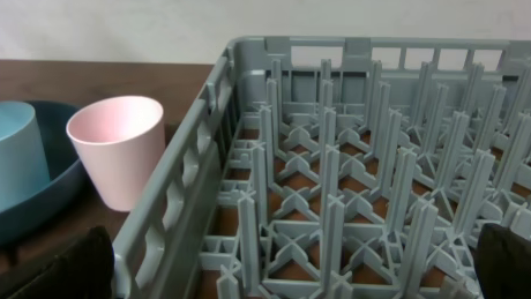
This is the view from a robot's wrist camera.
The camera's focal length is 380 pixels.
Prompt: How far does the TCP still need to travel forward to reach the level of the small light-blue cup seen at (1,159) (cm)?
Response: 17.0 cm

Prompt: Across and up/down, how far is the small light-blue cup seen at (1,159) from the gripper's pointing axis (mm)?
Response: left: 217 mm and down: 74 mm

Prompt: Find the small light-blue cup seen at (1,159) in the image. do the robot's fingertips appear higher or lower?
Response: lower

